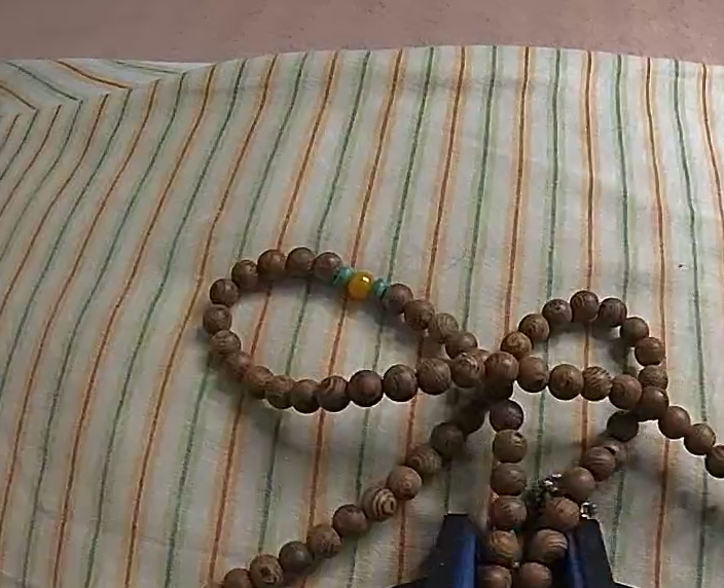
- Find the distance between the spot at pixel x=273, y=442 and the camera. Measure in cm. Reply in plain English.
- Approximately 12.8 cm.
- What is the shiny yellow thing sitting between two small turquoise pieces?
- A yellow bead
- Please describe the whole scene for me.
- A long string of round brown wooden beads lies in loops over a pale cloth with green and orange stripes. The dark and blue gripper fingers come in at the bottom edge, close to part of the string. A plain pinkish-brown surface shows along the top.
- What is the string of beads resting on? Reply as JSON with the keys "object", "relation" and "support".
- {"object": "string of beads", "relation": "on", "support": "striped cloth"}
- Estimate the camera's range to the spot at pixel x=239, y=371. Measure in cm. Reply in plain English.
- 13.4 cm or so.
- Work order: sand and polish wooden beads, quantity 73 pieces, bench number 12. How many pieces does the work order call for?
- 73 pieces
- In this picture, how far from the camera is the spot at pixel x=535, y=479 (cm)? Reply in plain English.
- Around 11.9 cm.
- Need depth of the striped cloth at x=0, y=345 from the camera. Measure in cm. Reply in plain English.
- The striped cloth at x=0, y=345 sits about 14.7 cm away.
